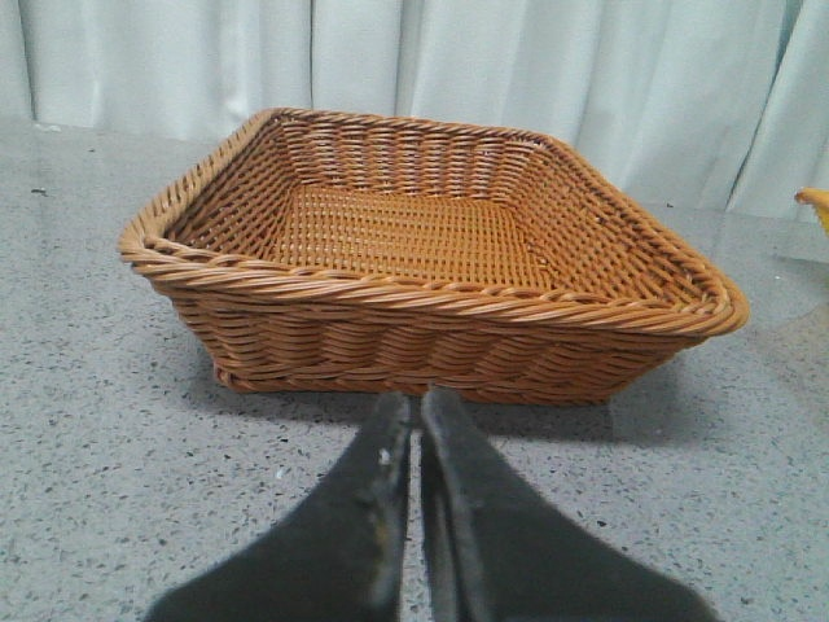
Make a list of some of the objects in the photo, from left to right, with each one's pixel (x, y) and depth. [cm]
- brown wicker basket: [310, 250]; 38.4 cm
- white curtain: [707, 104]; 59.6 cm

